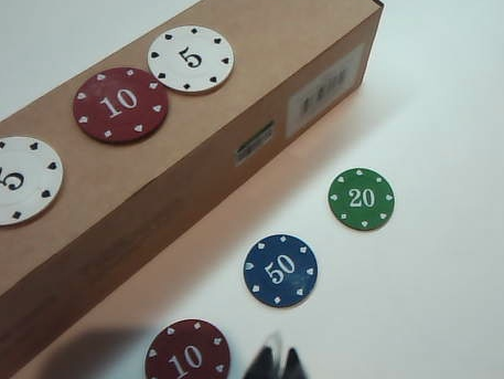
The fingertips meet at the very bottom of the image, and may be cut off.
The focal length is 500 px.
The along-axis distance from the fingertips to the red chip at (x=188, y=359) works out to 0.097 metres.
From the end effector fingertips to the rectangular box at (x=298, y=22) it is 0.194 metres.
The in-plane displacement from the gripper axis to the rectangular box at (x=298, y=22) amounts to 0.007 metres to the left and 0.021 metres up.
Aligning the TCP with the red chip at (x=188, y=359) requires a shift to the left.
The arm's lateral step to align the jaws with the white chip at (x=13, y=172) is 0.113 metres to the left.
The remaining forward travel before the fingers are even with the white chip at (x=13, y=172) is 0.104 metres.
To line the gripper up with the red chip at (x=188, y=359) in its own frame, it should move 0.056 metres to the left and 0.112 metres down.
